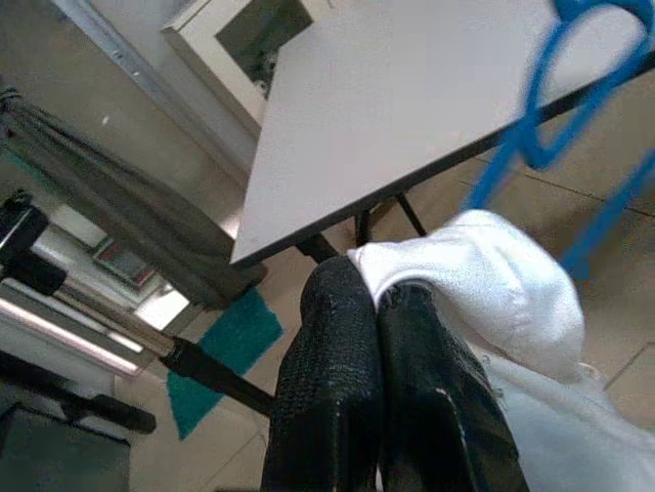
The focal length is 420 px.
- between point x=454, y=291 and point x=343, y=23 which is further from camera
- Point x=343, y=23, I'd say.
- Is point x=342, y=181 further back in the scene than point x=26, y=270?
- Yes
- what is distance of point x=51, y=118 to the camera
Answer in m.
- It's 1.21 m away.
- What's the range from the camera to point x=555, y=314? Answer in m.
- Depth: 0.10 m.
